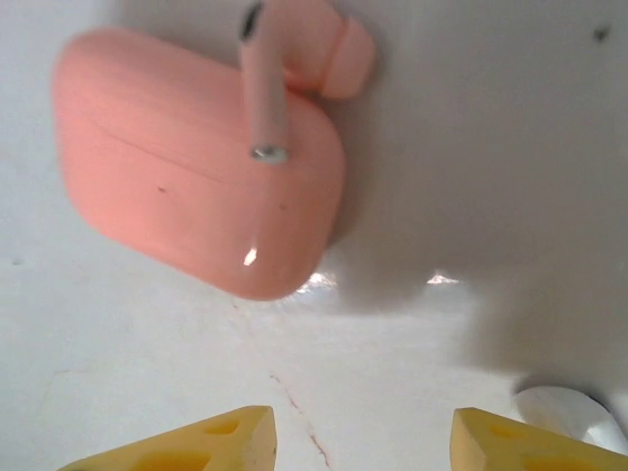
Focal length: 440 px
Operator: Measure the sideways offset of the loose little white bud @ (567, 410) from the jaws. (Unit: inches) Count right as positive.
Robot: 1.9
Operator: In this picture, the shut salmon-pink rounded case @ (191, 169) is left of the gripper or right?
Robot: left
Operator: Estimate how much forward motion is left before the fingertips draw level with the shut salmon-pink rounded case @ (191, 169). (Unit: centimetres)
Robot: 0.8
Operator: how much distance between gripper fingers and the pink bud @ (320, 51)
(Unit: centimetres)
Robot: 7.3
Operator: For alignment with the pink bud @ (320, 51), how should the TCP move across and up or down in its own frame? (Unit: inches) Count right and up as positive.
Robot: [-0.3, 2.8]
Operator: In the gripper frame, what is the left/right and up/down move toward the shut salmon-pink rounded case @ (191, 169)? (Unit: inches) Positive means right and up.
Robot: [-1.2, 2.1]
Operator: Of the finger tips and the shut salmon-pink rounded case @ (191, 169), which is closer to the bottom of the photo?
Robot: the finger tips
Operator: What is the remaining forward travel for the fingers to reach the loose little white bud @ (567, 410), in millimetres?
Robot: 7
